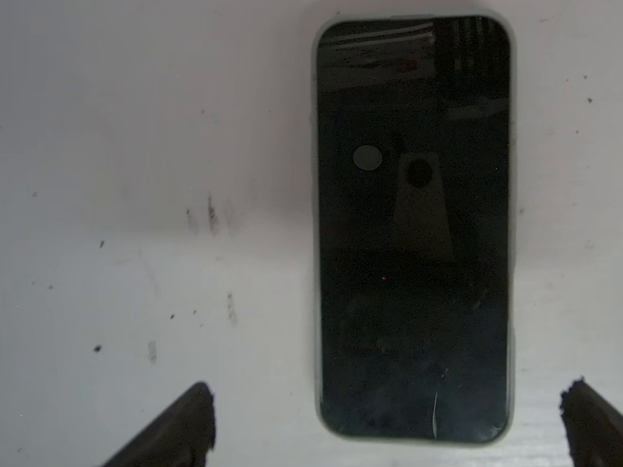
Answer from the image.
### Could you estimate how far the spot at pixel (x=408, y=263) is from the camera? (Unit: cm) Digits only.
13.2

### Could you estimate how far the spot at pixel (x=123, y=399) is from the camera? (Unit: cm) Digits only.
18.4

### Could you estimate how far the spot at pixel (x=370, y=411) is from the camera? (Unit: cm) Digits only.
14.3

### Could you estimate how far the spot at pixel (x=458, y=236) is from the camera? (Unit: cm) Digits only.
12.5

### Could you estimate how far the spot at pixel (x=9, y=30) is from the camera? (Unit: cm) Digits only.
17.9

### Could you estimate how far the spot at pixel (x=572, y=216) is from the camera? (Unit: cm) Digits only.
12.0

